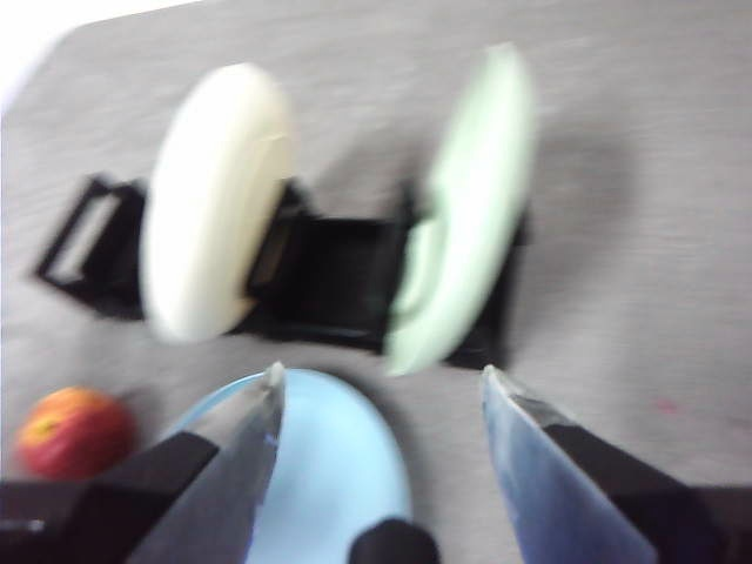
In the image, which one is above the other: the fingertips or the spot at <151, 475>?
The fingertips
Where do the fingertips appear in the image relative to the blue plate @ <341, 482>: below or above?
Above
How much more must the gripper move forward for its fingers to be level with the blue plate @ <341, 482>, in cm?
About 16 centimeters
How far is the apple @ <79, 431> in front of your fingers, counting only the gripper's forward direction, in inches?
About 8 inches
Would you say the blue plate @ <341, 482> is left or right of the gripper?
Left
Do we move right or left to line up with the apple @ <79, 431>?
Left
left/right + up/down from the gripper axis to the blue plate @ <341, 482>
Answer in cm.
Left 3 centimeters, down 18 centimeters
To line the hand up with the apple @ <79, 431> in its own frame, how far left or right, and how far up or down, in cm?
Left 21 centimeters, down 16 centimeters
